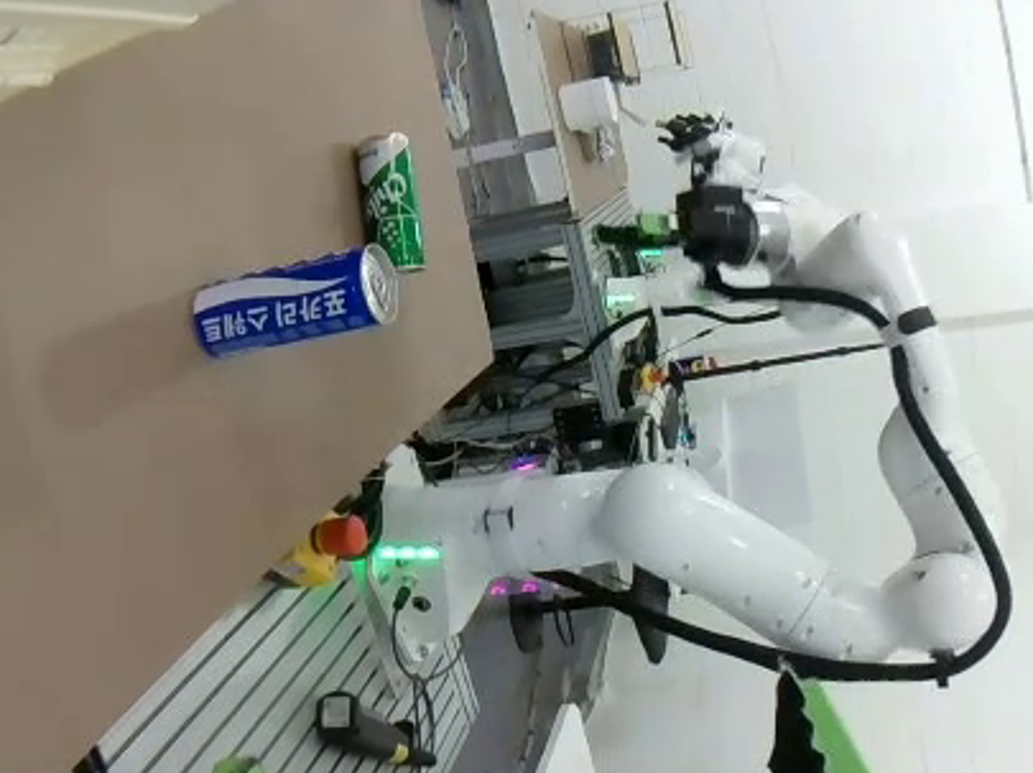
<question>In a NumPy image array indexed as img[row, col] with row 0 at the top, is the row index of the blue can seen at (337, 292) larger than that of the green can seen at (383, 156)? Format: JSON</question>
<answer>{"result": "yes"}</answer>
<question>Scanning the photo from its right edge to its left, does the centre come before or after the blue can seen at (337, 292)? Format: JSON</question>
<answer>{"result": "before"}</answer>
